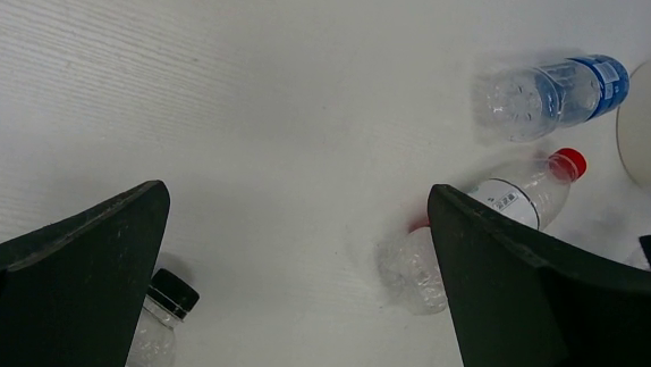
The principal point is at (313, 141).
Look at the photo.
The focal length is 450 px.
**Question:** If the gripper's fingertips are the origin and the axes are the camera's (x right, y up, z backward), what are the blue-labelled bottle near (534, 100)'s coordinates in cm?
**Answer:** (20.1, 5.3, -24.2)

